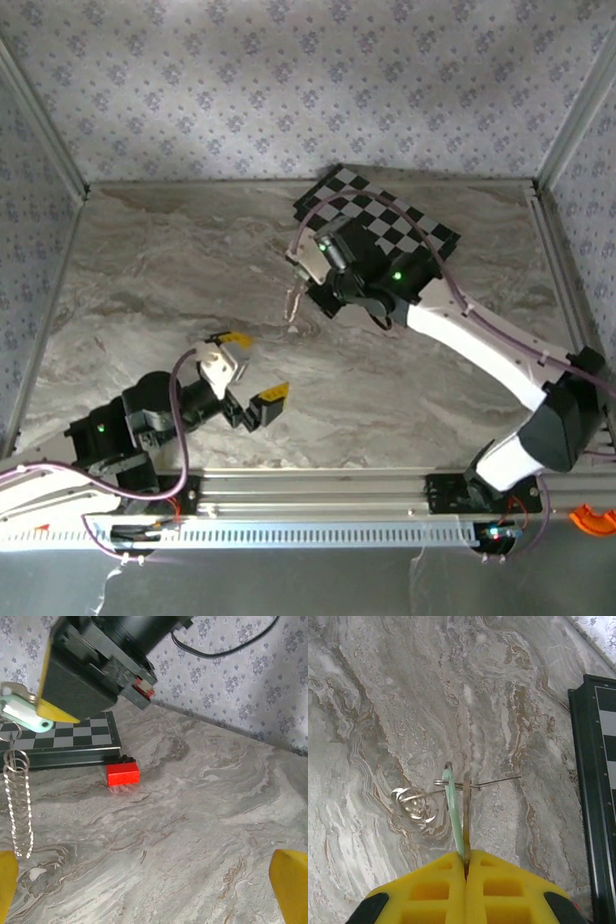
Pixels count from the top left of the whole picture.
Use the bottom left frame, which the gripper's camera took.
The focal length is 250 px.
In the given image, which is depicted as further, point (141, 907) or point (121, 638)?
point (141, 907)

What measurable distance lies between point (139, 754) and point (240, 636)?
0.413m

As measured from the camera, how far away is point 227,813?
449mm

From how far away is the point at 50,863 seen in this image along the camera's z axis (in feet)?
1.113

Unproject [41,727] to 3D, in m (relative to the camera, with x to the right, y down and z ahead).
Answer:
(-0.100, -0.038, 0.218)

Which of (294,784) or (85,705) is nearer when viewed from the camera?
(85,705)

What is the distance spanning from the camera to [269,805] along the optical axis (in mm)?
474

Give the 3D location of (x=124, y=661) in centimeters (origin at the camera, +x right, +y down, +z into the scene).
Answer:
(-1.7, -6.4, 14.7)

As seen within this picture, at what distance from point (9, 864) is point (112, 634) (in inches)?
5.34

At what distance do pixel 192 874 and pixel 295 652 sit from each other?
0.569 m

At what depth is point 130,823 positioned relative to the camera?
16.18 inches

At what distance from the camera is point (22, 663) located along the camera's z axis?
2.096ft

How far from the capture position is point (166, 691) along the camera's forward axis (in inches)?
34.23

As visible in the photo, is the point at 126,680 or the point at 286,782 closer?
the point at 126,680

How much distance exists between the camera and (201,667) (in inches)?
29.86

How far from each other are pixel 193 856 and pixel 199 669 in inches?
23.08

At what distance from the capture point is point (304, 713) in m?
0.655
